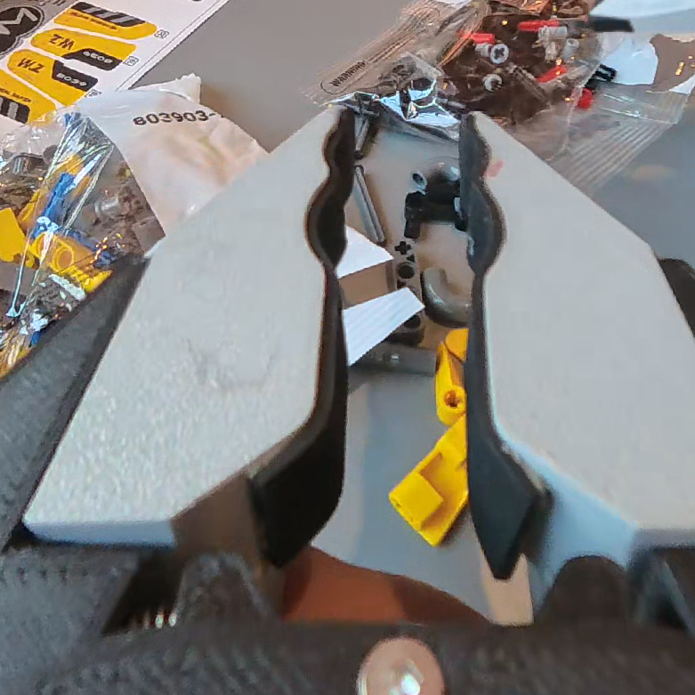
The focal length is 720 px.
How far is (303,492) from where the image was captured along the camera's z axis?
78 millimetres

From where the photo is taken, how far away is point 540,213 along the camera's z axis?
9.9cm

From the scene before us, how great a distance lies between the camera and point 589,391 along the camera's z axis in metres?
0.08

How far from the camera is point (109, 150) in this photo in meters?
0.20

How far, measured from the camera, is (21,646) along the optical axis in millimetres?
65

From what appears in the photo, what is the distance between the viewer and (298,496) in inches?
3.04
